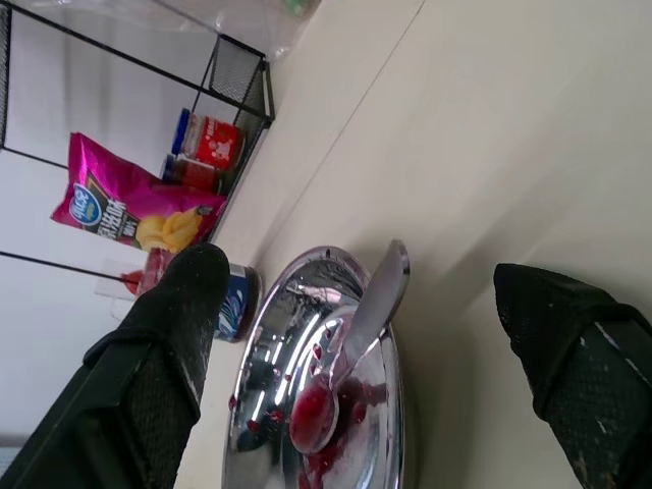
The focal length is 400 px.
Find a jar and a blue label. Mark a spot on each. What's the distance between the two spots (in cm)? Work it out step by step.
Jar: at (205, 140), depth ≈ 48.6 cm
Blue label: at (85, 206), depth ≈ 47.6 cm
Difference across the image ≈ 16.3 cm
Depth difference = 48.6 − 47.6 = 1.0 cm
Straight-line distance = √(difference across the image² + depth difference²) = √(16.3² + 1.0²) = 16.3 cm
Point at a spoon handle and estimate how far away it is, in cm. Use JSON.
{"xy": [368, 331], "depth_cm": 11.9}
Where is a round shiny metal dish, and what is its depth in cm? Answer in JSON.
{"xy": [313, 297], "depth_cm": 19.0}
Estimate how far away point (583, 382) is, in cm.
6.6
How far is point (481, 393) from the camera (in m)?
0.10
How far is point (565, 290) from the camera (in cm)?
7.3
